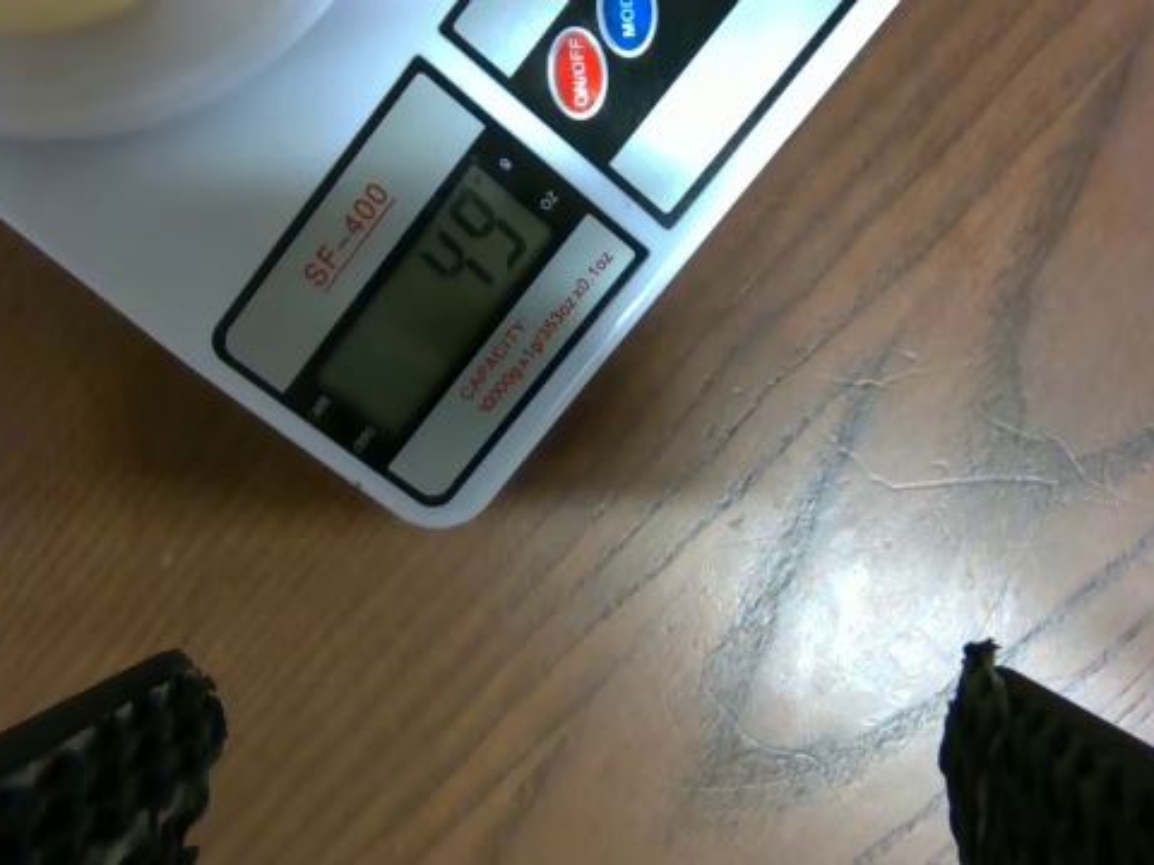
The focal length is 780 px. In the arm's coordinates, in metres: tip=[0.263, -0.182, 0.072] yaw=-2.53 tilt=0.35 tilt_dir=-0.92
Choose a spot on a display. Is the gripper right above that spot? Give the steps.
Display: pixel (421, 325)
Going straight down, the gripper lands at: (589, 541)
Offset right in the image ~ -0.034 m
Offset up in the image ~ 0.048 m
Image right, in the arm's axes = (cos(yaw), sin(yaw)) = (cos(-2.53), sin(-2.53)) = (-0.819, -0.574)
Image up, in the arm's axes = (-sin(yaw), cos(yaw)) = (0.574, -0.819)
Move = offset right * image right + offset up * image up = -0.034 * (-0.819, -0.574) + 0.048 * (0.574, -0.819) = (0.055, -0.020) m
Goal = tip + move = (0.263, -0.182) + (0.055, -0.020) = (0.318, -0.202) m
Distance to move = sqrt(0.055**2 + (-0.020)**2) = 0.059 m
Lined up (within 0.02 m)? 0.059 >= 0.02, so no
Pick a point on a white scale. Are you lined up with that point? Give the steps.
White scale: pixel (395, 236)
Going straight down, the gripper lands at: (589, 541)
Offset right in the image ~ -0.038 m
Offset up in the image ~ 0.064 m
Image right, in the arm's axes = (cos(yaw), sin(yaw)) = (cos(-2.53), sin(-2.53)) = (-0.819, -0.574)
Image up, in the arm's axes = (-sin(yaw), cos(yaw)) = (0.574, -0.819)
Move = offset right * image right + offset up * image up = -0.038 * (-0.819, -0.574) + 0.064 * (0.574, -0.819) = (0.068, -0.031) m
Goal = tip + move = (0.263, -0.182) + (0.068, -0.031) = (0.331, -0.213) m
Distance to move = sqrt(0.068**2 + (-0.031)**2) = 0.075 m
Lined up (within 0.02 m)? 0.075 >= 0.02, so no
